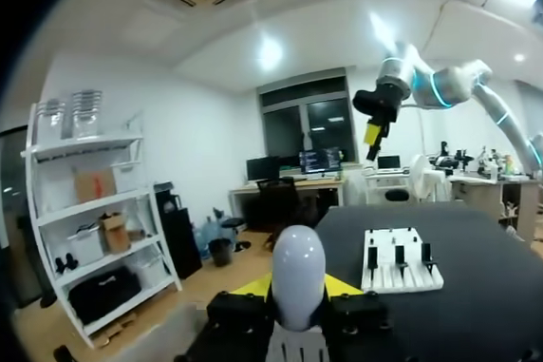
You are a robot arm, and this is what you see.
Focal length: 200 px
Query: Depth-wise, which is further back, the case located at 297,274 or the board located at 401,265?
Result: the board
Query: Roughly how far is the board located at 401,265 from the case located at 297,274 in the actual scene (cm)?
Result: 33.5 centimeters
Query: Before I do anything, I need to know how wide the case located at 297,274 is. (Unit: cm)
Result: 2.5 centimeters
